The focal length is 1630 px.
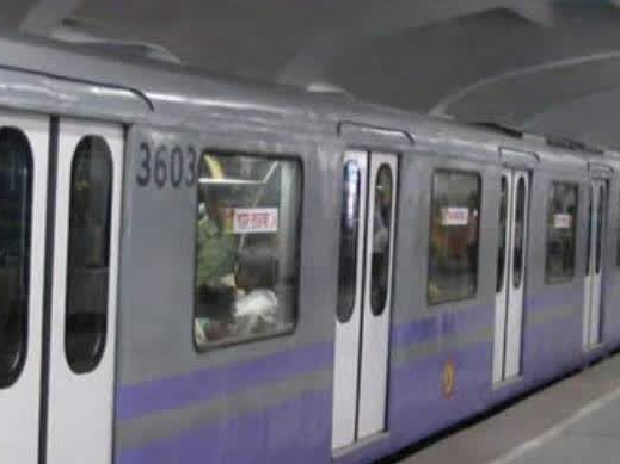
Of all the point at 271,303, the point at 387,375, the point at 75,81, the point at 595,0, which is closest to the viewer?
the point at 75,81

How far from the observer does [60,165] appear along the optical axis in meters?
6.38

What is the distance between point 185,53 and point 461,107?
628 inches

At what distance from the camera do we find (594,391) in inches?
597

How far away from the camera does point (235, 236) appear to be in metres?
8.13

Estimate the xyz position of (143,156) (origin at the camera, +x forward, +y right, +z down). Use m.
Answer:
(7.02, -0.71, -0.32)

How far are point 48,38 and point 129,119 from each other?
49 cm

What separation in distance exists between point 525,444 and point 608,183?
707 cm

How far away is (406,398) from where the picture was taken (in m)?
11.0

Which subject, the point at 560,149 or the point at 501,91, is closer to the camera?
the point at 560,149

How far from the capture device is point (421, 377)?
37.0ft

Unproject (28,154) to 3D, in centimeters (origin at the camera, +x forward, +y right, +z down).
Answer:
(619, -107, -30)

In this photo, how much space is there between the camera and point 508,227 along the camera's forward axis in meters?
13.7

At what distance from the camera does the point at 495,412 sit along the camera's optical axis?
47.2 feet

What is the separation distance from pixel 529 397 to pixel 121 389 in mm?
8322

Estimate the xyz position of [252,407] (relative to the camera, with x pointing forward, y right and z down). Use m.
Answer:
(8.31, -0.29, 0.89)

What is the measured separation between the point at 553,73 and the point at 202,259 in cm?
3334

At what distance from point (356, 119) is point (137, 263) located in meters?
3.07

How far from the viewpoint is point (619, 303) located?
19.3m

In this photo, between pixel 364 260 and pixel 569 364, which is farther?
pixel 569 364

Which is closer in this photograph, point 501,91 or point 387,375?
point 387,375

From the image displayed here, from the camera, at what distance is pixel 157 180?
7141mm

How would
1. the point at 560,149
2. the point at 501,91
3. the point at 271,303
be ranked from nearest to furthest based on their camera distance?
the point at 271,303 < the point at 560,149 < the point at 501,91
